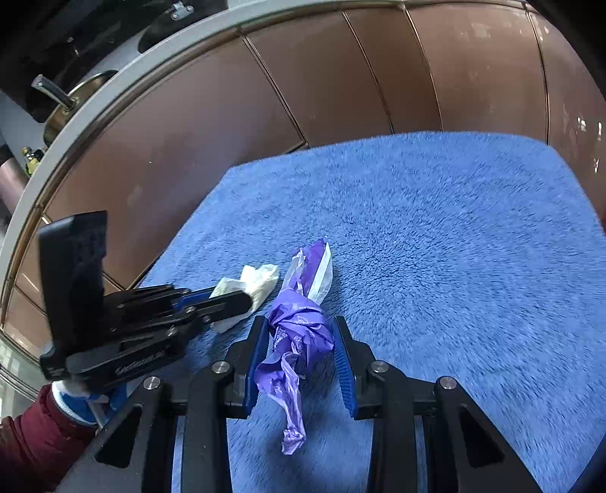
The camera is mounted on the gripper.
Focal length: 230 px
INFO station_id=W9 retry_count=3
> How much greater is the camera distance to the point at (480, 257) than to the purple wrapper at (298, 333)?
about 2.2 centimetres
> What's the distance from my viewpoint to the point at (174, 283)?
about 27.8 centimetres
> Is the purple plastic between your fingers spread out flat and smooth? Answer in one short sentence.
No, the purple plastic is crumpled and twisted.
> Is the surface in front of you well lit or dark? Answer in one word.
Lit
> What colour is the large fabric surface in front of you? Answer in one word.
Blue
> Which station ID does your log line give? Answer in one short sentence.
The station ID is W9.
